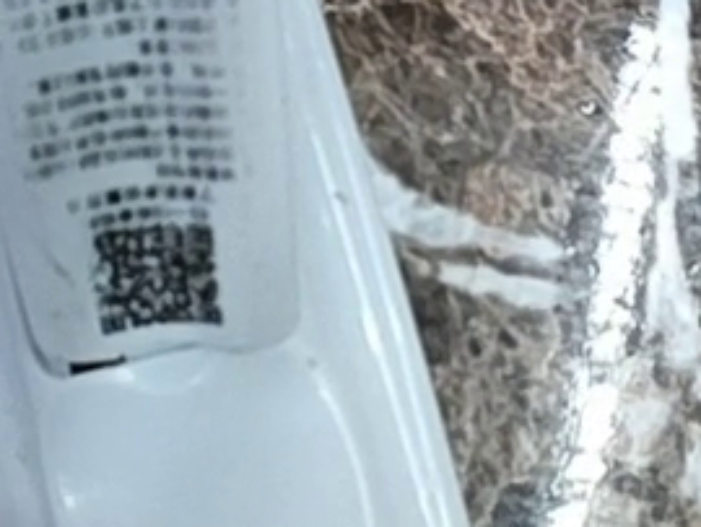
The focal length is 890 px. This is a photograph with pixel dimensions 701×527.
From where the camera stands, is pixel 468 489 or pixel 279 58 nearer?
pixel 279 58

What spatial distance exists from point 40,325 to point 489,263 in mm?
56

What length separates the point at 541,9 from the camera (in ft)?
0.364

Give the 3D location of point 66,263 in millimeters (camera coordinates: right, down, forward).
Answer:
(-22, 0, 68)

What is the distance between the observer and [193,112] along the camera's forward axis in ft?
0.204

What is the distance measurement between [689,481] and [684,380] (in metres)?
0.013

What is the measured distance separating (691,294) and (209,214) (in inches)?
2.74

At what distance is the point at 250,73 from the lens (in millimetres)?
61

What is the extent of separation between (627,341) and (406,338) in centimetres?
3.3

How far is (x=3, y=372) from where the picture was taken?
3.23 inches

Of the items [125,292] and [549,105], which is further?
[549,105]

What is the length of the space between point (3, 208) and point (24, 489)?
0.107 feet

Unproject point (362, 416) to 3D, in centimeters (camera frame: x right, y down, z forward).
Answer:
(0.1, 1.5, 8.6)

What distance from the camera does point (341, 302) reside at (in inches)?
3.47

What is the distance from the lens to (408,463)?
8.8cm

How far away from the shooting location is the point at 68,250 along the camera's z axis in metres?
0.068

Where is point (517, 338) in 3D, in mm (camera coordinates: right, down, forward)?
(20, 9, 107)

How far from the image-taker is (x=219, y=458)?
0.083 m

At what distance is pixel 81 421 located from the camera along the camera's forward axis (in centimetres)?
8.1

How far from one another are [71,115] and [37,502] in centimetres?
4.1

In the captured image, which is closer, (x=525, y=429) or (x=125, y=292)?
(x=125, y=292)
